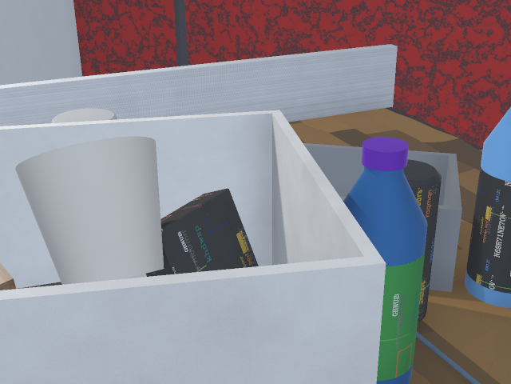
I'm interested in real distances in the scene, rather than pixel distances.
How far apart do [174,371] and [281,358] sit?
53mm

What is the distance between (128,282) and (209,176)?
259 mm

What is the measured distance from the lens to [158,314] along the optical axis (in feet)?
1.00

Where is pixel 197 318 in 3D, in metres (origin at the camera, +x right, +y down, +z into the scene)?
(-0.027, 0.059, 0.308)

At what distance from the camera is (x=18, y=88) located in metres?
0.90

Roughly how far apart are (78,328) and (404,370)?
265mm

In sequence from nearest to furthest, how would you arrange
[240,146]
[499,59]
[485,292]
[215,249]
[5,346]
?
[5,346] < [215,249] < [240,146] < [485,292] < [499,59]

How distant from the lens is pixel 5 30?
362.2cm

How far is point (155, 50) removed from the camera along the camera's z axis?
3.91m

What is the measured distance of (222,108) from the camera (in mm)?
1033

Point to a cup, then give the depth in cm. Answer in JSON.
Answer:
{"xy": [97, 208], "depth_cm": 37.9}

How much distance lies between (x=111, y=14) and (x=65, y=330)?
154.08 inches

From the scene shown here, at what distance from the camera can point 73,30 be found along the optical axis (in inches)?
161.44

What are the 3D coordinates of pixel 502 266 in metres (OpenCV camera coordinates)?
(0.213, 0.064, 0.563)

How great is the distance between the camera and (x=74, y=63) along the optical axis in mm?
4157

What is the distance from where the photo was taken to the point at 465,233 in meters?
0.71

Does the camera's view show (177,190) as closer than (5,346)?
No

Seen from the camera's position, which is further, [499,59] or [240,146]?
[499,59]
